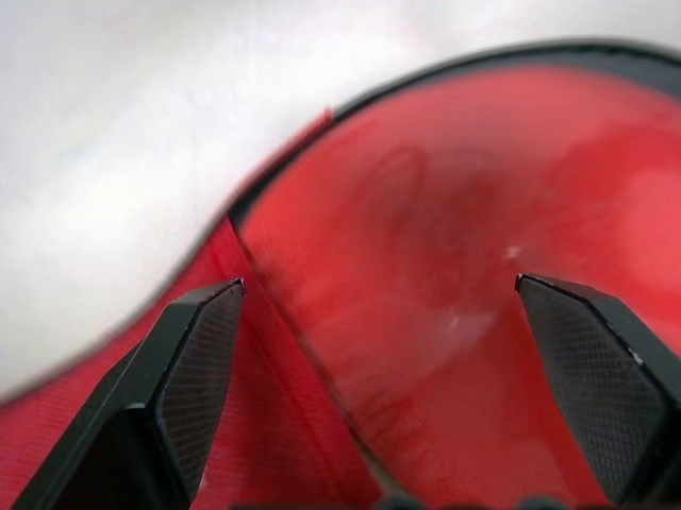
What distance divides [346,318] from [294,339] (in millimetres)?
15

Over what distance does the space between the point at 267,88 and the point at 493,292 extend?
129 millimetres

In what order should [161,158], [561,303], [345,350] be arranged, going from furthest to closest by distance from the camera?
[161,158] > [345,350] > [561,303]

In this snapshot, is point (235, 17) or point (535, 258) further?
point (235, 17)

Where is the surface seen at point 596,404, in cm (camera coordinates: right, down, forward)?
(4.7, 2.7, 7.4)

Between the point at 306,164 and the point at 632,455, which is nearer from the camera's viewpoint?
the point at 632,455

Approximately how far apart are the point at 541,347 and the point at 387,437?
0.039m

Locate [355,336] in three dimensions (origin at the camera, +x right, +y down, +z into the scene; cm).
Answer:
(0.6, 2.2, 11.2)

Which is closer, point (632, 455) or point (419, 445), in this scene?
point (632, 455)

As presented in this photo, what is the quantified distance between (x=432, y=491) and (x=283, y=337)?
5.2 cm

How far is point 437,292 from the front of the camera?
11.2 cm

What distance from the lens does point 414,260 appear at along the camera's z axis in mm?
117

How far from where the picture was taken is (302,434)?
10.3cm

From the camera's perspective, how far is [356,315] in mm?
114

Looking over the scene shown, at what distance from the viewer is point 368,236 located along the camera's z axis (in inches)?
4.75

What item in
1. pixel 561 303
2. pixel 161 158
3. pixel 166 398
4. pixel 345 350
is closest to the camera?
pixel 166 398

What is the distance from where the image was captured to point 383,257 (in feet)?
0.386

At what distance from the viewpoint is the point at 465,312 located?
0.354 feet

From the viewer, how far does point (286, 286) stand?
0.122 m

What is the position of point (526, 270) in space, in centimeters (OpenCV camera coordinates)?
(5.0, 0.4, 11.0)

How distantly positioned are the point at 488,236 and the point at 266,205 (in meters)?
0.069

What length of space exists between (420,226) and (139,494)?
9.1cm

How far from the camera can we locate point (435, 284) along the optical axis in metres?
0.113
